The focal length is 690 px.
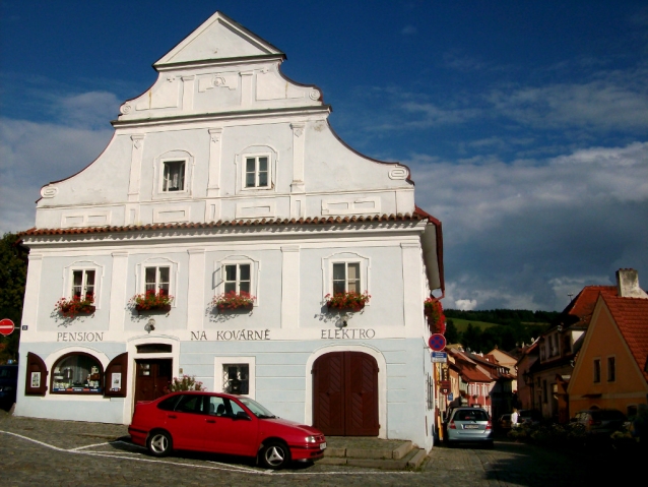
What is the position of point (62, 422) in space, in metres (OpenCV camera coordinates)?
(-8.53, 5.83, 22.50)

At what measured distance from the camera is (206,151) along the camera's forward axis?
80.2 ft

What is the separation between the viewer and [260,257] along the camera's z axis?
2298 cm

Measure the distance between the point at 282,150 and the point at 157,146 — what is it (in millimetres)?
4689

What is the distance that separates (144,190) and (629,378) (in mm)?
23172

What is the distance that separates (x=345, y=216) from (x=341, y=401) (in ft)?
19.6

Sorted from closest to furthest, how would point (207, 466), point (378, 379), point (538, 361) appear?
point (207, 466) → point (378, 379) → point (538, 361)

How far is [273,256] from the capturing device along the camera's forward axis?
902 inches

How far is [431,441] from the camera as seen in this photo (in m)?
23.8

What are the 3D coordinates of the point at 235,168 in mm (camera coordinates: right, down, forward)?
(-3102, -2624, 24078)

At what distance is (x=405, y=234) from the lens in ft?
72.9

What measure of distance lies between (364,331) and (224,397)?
675 centimetres

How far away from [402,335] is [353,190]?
5.07 meters

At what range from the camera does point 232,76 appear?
2486 cm

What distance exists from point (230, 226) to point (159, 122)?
198 inches

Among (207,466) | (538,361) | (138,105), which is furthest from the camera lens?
(538,361)

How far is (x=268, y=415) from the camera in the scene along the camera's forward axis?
16.2 m

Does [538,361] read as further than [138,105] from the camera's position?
Yes

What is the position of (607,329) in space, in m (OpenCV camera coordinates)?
(14.07, 4.28, 34.19)

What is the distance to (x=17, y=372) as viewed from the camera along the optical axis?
25375mm

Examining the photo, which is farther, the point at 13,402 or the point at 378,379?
the point at 13,402

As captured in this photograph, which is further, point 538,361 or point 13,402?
point 538,361

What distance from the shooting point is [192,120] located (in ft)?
81.1
